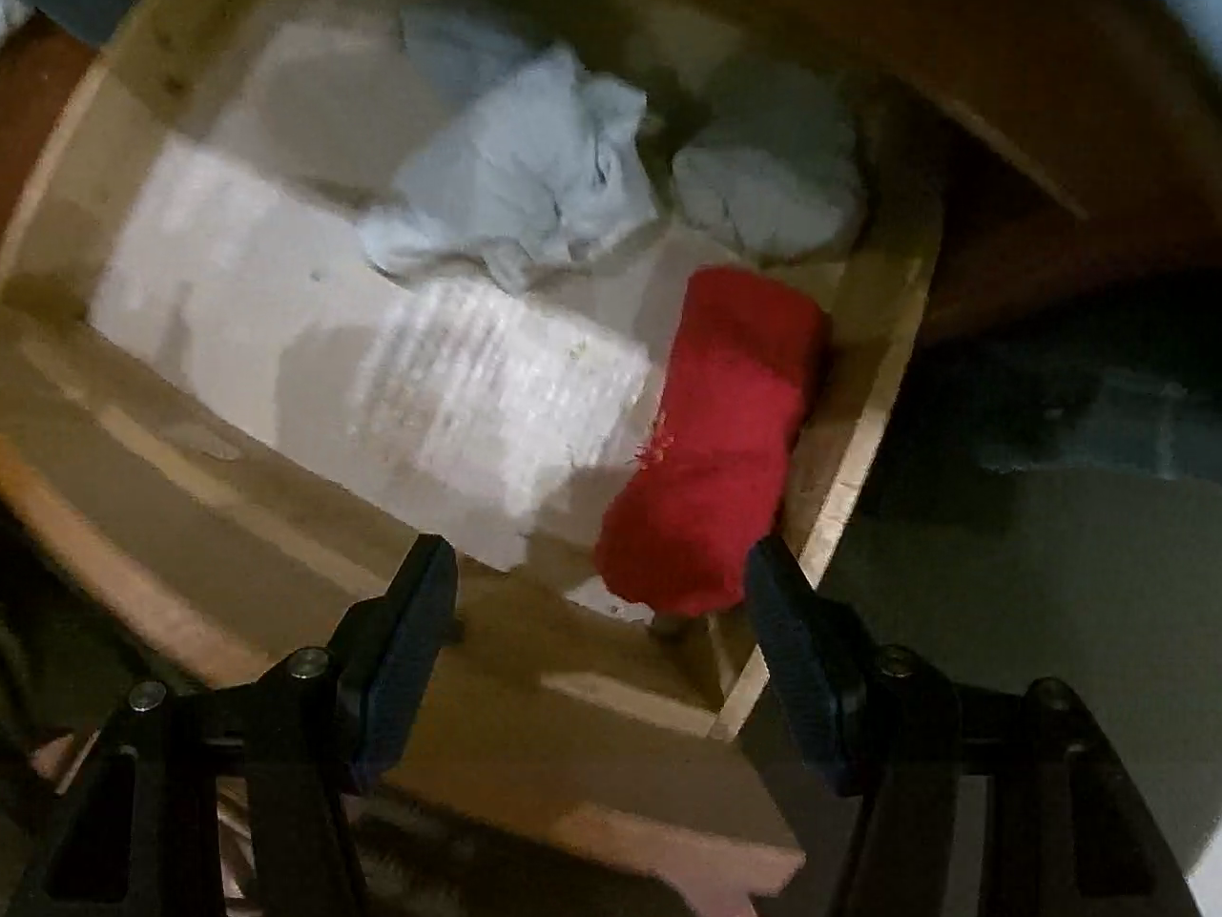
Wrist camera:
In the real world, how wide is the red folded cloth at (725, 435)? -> 1.9 inches
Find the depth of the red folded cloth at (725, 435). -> 7.4 inches
